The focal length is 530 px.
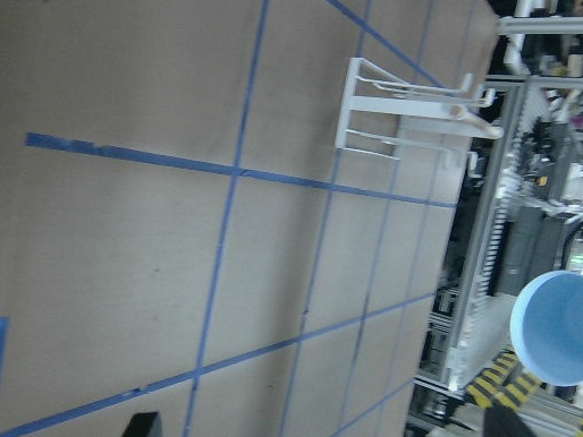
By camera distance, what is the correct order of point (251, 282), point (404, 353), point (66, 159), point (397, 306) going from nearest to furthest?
point (66, 159) < point (251, 282) < point (397, 306) < point (404, 353)

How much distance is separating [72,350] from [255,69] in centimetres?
35.3

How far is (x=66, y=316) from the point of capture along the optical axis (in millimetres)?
443

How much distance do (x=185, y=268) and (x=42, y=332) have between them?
0.167m

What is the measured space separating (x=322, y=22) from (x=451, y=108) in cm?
20.3

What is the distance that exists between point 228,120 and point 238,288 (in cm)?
20.9

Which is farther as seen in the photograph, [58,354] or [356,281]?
[356,281]

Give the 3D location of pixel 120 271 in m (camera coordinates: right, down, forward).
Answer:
(-0.159, 0.049, 0.486)

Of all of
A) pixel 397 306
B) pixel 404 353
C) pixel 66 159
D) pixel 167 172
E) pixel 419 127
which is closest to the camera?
pixel 66 159

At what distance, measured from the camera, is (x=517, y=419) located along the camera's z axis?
13.6cm

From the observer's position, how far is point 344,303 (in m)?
0.937

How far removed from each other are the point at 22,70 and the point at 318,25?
1.360 ft

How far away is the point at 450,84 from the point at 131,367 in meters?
0.968

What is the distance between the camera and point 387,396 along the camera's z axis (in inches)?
49.21

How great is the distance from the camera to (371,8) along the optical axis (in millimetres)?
806

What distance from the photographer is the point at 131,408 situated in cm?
53.1

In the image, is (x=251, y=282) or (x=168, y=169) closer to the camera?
(x=168, y=169)

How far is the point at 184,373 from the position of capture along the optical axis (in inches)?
23.32

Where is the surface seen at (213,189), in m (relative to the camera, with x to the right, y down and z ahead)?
(-0.085, -0.032, 0.576)

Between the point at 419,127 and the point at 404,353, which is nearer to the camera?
the point at 419,127

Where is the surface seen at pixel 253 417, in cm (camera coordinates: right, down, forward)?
(-5.4, 28.4, 74.1)

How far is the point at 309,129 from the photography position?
28.42 inches

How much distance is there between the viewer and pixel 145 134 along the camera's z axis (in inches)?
18.93
